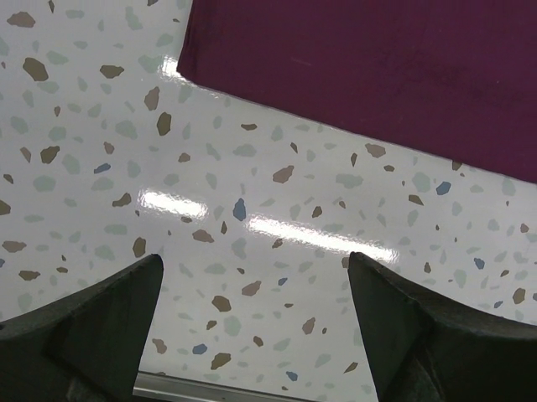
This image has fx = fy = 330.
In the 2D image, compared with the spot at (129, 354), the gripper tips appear higher.
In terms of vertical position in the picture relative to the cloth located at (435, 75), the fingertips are further down.
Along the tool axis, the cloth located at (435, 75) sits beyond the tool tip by 197 millimeters.
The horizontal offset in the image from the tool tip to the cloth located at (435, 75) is 154 millimeters to the right.
